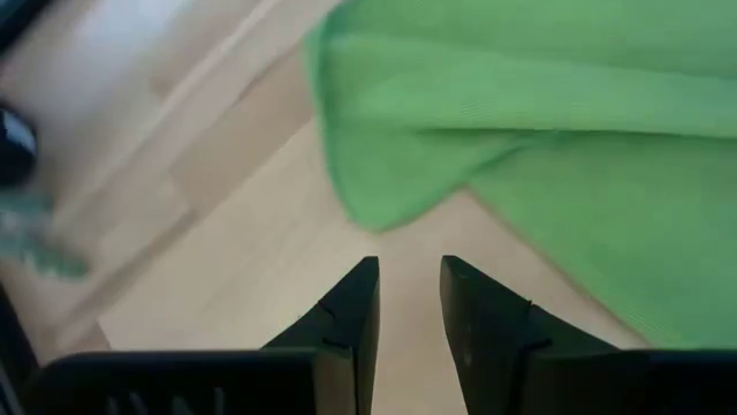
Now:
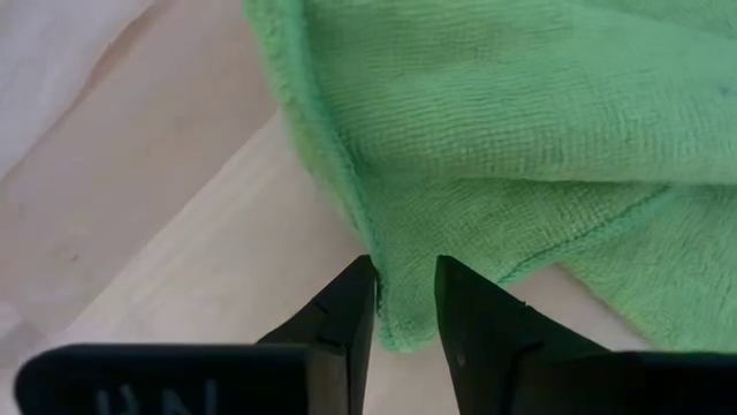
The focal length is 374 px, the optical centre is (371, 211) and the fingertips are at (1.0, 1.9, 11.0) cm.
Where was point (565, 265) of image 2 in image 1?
[470, 187]
